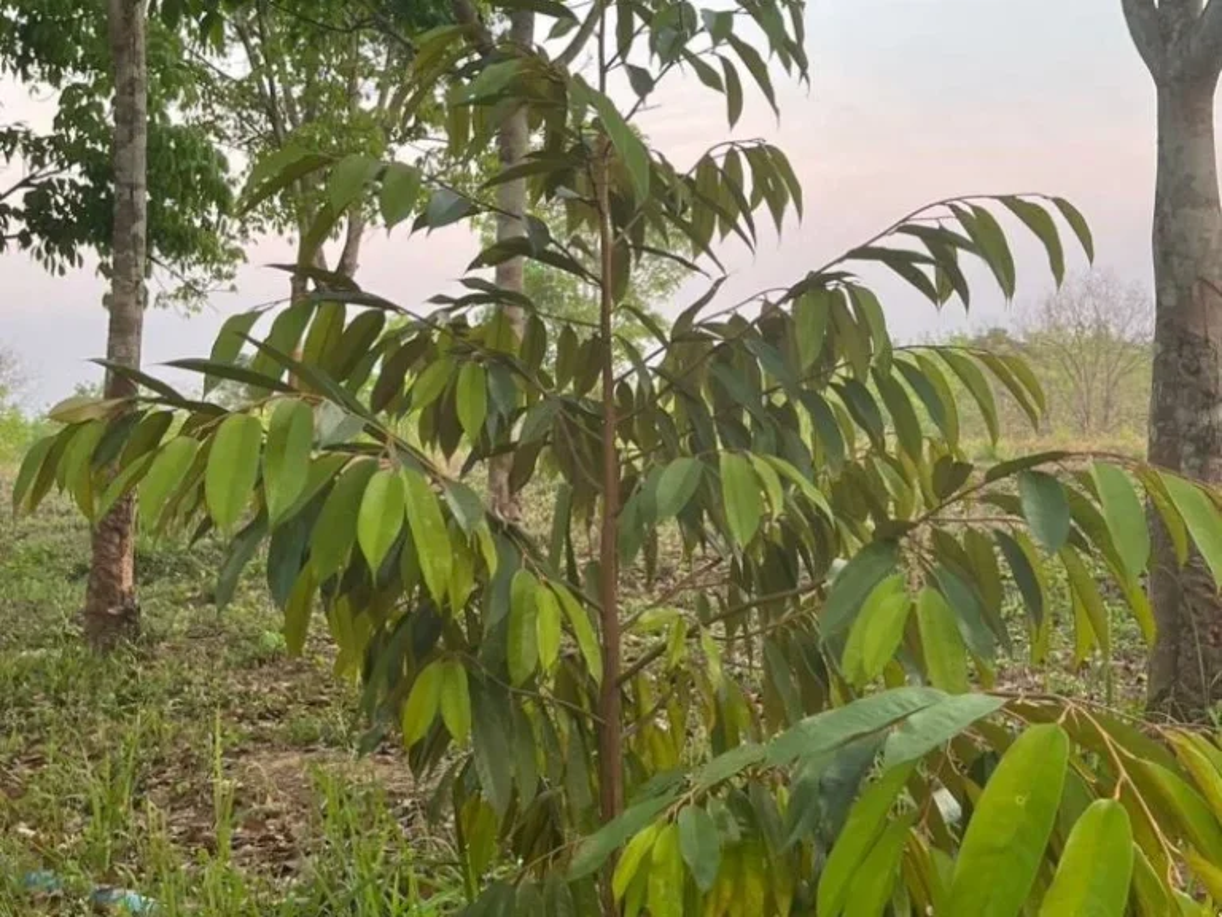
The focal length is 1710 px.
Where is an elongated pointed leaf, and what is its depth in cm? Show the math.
Position in the image: (428, 534)
Edge pixels: (412, 470), (443, 600)
Size in the image = sqrt((443 - 412)**2 + (600 - 470)**2) = 134 px
True size ~ 11.7 cm
Distance = focal length * true size / size in the image = 1710 * 11.7 / 134 = 149.3 cm
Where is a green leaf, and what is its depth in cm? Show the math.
Position in the image: (845, 723)
Edge pixels: (708, 764), (941, 691)
Size in the image = sqrt((941 - 708)**2 + (764 - 691)**2) = 244 px
True size ~ 17.2 cm
Distance = focal length * true size / size in the image = 1710 * 17.2 / 244 = 120.5 cm
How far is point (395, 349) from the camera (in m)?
1.94
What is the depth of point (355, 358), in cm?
188.4
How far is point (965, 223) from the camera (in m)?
1.79
